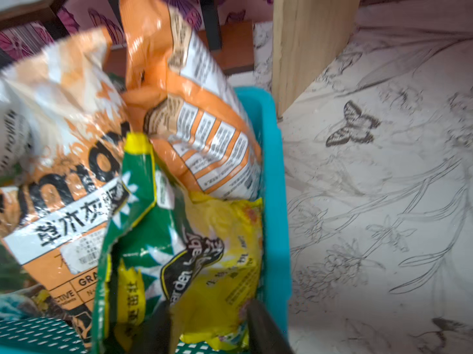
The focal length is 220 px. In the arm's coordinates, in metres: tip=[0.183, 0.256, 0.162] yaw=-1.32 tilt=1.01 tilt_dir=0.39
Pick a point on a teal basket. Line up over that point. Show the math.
Teal basket: at (36, 348)
Spot straight below the gripper: (230, 319)
Offset right in the picture: about -0.151 m
Offset up in the picture: about -0.019 m
Picture right, in the arm's axes = (cos(yaw), sin(yaw)) = (cos(-1.32), sin(-1.32)) = (0.248, -0.969)
Picture up, in the arm's axes = (-sin(yaw), cos(yaw)) = (0.969, 0.248)
Move = offset right * picture right + offset up * picture up = -0.151 * (0.248, -0.969) + (-0.019) * (0.969, 0.248) = (-0.056, 0.142) m
Goal = tip + move = (0.183, 0.256) + (-0.056, 0.142) = (0.127, 0.398) m
Distance to move = sqrt((-0.056)^2 + 0.142^2) = 0.153 m
Lined up already (within 0.02 m)? 0.153 >= 0.02, so no
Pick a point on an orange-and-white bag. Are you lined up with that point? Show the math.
Orange-and-white bag: at (180, 99)
Spot straight below the gripper: (230, 319)
Offset right in the picture: about -0.024 m
Offset up in the picture: about 0.134 m
Picture right, in the arm's axes = (cos(yaw), sin(yaw)) = (cos(-1.32), sin(-1.32)) = (0.248, -0.969)
Picture up, in the arm's axes = (-sin(yaw), cos(yaw)) = (0.969, 0.248)
Move = offset right * picture right + offset up * picture up = -0.024 * (0.248, -0.969) + 0.134 * (0.969, 0.248) = (0.124, 0.056) m
Goal = tip + move = (0.183, 0.256) + (0.124, 0.056) = (0.307, 0.312) m
Distance to move = sqrt(0.124^2 + 0.056^2) = 0.136 m
Lined up (within 0.02 m)? 0.136 >= 0.02, so no
